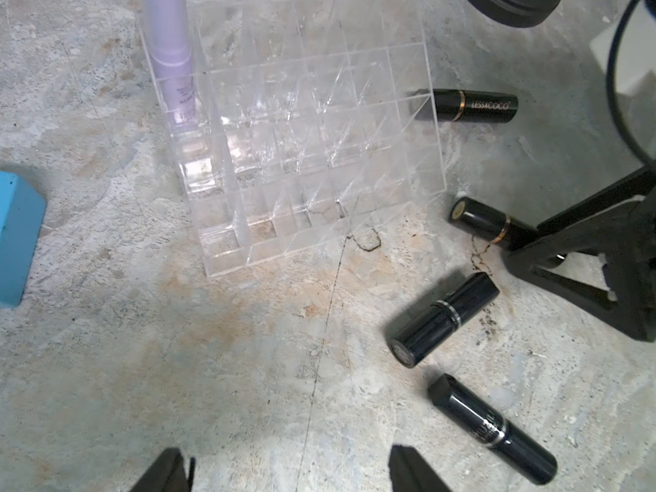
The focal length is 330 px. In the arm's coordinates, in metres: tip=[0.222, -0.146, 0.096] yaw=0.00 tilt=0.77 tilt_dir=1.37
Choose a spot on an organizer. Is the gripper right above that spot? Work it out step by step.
Organizer: pixel (282, 244)
Going straight down, the gripper lands at: (257, 424)
Error right in the image ~ 0.013 m
Error up in the image ~ 0.096 m
Image right, in the arm's axes = (cos(yaw), sin(yaw)) = (cos(0.00), sin(0.00)) = (1.000, 0.000)
Image up, in the arm's axes = (-sin(yaw), cos(yaw)) = (0.000, 1.000)
Move = error right * image right + error up * image up = 0.013 * (1.000, 0.000) + 0.096 * (0.000, 1.000) = (0.013, 0.096) m
New position = tip + move = (0.222, -0.146) + (0.013, 0.096) = (0.235, -0.050) m
Length of the move = sqrt(0.013**2 + 0.096**2) = 0.097 m
Lined up (within 0.02 m)? 0.097 >= 0.02, so no
